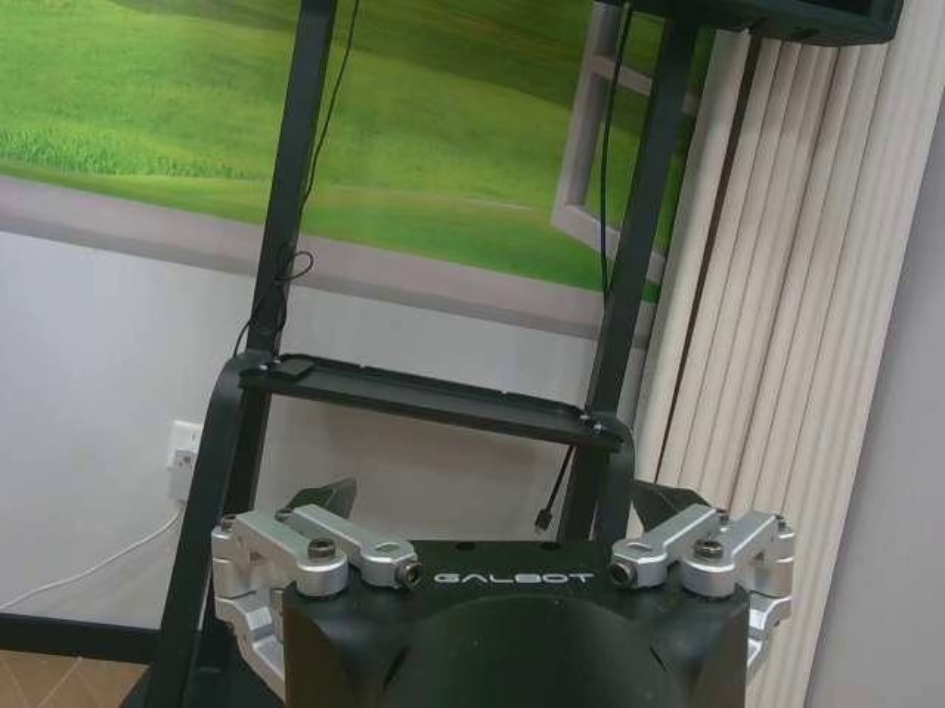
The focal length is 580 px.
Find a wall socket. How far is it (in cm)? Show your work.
Position in the image: (185, 434)
Edges: (173, 498), (188, 421)
Span in pixels = √((188 − 173)² + (498 − 421)²) = 78 px
Physical span ≈ 13.0 cm
Distance = focal length × physical span / span in pixels = 580 × 13.0 / 78 = 96.7 cm
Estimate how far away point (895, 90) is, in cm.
87.5
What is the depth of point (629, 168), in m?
0.980
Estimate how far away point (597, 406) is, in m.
0.886
